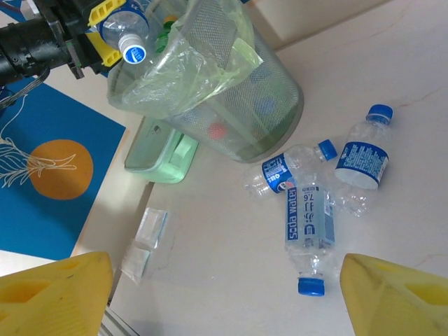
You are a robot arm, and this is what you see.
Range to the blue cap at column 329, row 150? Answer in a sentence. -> It's 41.4cm away.
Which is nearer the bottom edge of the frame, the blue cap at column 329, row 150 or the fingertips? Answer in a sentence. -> The fingertips are closer to the bottom edge than the blue cap at column 329, row 150.
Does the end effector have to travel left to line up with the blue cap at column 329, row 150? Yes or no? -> no
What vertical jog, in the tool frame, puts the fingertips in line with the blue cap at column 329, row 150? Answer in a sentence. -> It's 9.1cm down.
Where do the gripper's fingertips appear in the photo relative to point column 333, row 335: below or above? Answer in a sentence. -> The gripper's fingertips appear above point column 333, row 335 in the photo.
